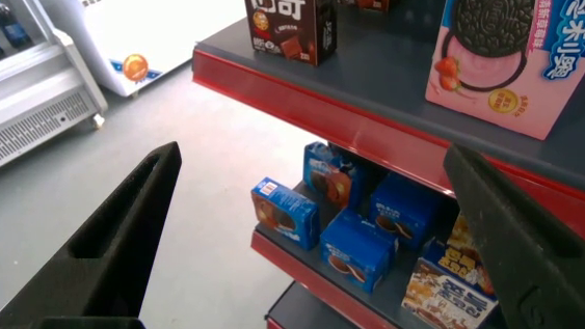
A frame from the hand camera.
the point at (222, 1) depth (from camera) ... 2176 mm
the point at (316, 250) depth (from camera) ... 658 mm
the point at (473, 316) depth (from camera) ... 463 mm
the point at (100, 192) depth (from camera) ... 1499 mm
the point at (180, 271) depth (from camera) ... 1203 mm
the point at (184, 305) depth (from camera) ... 1115 mm
